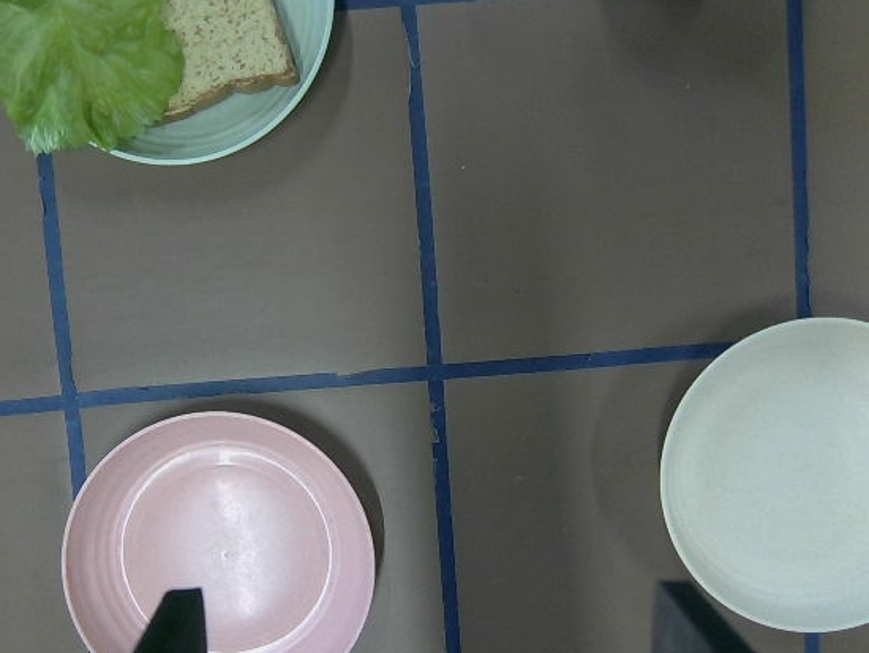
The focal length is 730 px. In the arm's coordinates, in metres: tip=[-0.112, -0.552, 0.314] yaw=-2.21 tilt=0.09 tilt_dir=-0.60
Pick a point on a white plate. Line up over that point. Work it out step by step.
White plate: at (765, 454)
Going straight down, the gripper lands at: (392, 410)
Offset right in the image: about 0.244 m
Offset up in the image: about -0.034 m
Image right, in the arm's axes = (cos(yaw), sin(yaw)) = (cos(-2.21), sin(-2.21)) = (-0.597, -0.803)
Image up, in the arm's axes = (-sin(yaw), cos(yaw)) = (0.803, -0.597)
Move = offset right * image right + offset up * image up = 0.244 * (-0.597, -0.803) + (-0.034) * (0.803, -0.597) = (-0.173, -0.176) m
New position = tip + move = (-0.112, -0.552) + (-0.173, -0.176) = (-0.285, -0.728) m
Length of the move = sqrt((-0.173)^2 + (-0.176)^2) = 0.247 m
Lined up already (within 0.02 m)? 0.247 >= 0.02, so no
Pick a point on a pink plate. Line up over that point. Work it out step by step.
Pink plate: at (217, 502)
Going straight down, the gripper lands at: (392, 410)
Offset right in the image: about -0.120 m
Offset up in the image: about -0.059 m
Image right, in the arm's axes = (cos(yaw), sin(yaw)) = (cos(-2.21), sin(-2.21)) = (-0.597, -0.803)
Image up, in the arm's axes = (-sin(yaw), cos(yaw)) = (0.803, -0.597)
Move = offset right * image right + offset up * image up = -0.120 * (-0.597, -0.803) + (-0.059) * (0.803, -0.597) = (0.024, 0.132) m
New position = tip + move = (-0.112, -0.552) + (0.024, 0.132) = (-0.088, -0.420) m
Length of the move = sqrt(0.024^2 + 0.132^2) = 0.134 m
Lined up already (within 0.02 m)? 0.134 >= 0.02, so no
